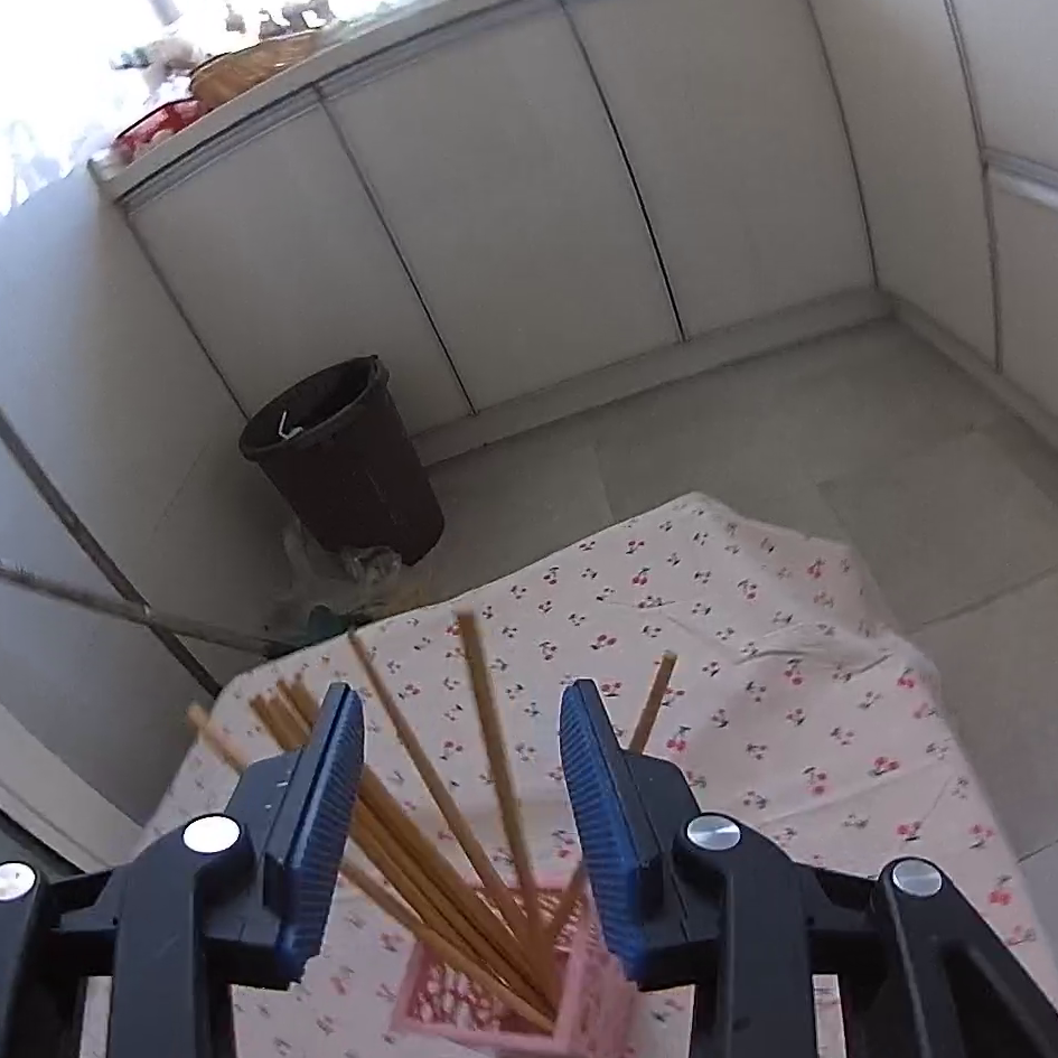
Which one is more distant from the lens: the dark bin @ (x=334, y=445) or the pink lattice holder @ (x=439, y=1005)? Use a full sentence. Answer: Of the dark bin @ (x=334, y=445) and the pink lattice holder @ (x=439, y=1005), the one with the larger depth is the dark bin.
how wide would u say the dark bin @ (x=334, y=445) is
Use a full sentence. Answer: To fit around the dark bin @ (x=334, y=445), the fingers should spread 21.2 centimetres.
Please compute the straight-line distance between the dark bin @ (x=334, y=445) and the pink lattice holder @ (x=439, y=1005). Use a full sentence. Answer: Between the dark bin @ (x=334, y=445) and the pink lattice holder @ (x=439, y=1005), the distance is 79.5 centimetres.
